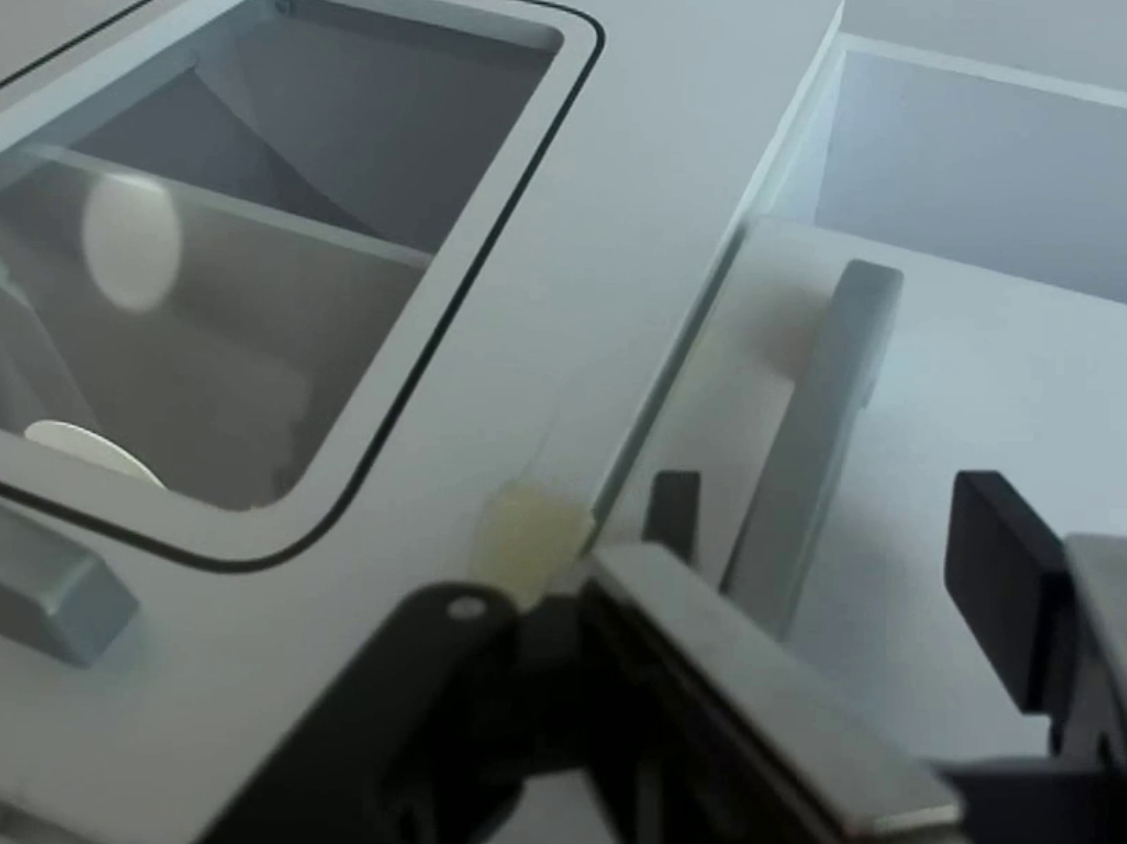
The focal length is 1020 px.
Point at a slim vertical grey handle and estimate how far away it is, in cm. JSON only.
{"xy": [819, 440], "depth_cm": 19.2}
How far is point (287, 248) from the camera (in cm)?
25.4
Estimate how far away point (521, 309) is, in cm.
22.4
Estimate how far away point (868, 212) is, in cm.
36.3
